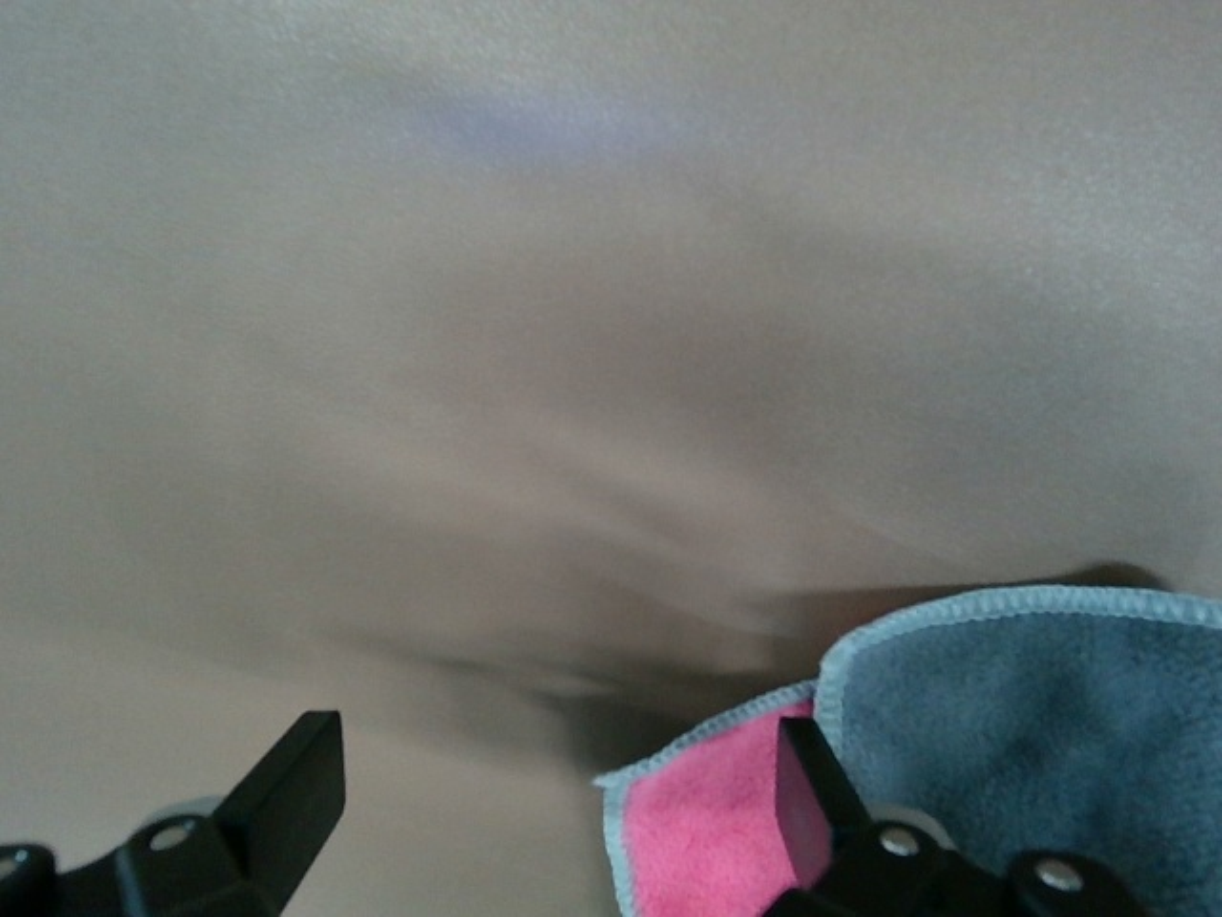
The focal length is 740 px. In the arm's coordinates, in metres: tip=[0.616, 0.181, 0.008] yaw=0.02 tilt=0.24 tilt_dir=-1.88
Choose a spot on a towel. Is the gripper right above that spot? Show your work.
Towel: pixel (1045, 717)
Where the gripper would land: (575, 686)
Error right in the image ≈ 0.102 m
Error up in the image ≈ 0.007 m (measured in the arm's xy plane; from this camera angle, the point appears below the landing spot)
Image right, in the arm's axes = (cos(yaw), sin(yaw)) = (cos(0.02), sin(0.02)) = (1.000, 0.020)
Image up, in the arm's axes = (-sin(yaw), cos(yaw)) = (-0.020, 1.000)
Move = error right × image right + error up × image up = 0.102 × (1.000, 0.020) + 0.007 × (-0.020, 1.000) = (0.102, 0.009) m
New position = tip + move = (0.616, 0.181) + (0.102, 0.009) = (0.718, 0.190) m
Length of the move = √(0.102² + 0.009²) = 0.102 m
Lined up (within 0.02 m)? 0.102 ≥ 0.02, so no
